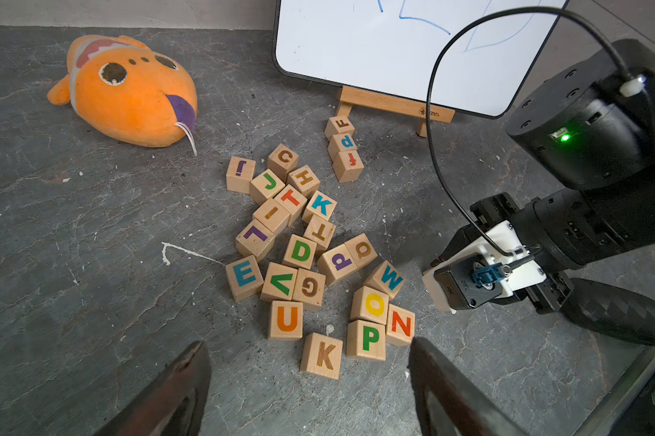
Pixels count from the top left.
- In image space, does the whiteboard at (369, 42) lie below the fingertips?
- No.
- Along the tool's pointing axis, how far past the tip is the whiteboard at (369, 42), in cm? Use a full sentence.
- The forward offset of the whiteboard at (369, 42) from the gripper's fingertips along the gripper's axis is 35.4 cm.
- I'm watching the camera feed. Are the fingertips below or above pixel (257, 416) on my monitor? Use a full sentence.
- In the picture, the fingertips are above pixel (257, 416).
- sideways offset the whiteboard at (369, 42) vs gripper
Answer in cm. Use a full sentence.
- Measured left/right from the fingertips, the whiteboard at (369, 42) sits 8.4 cm to the right.
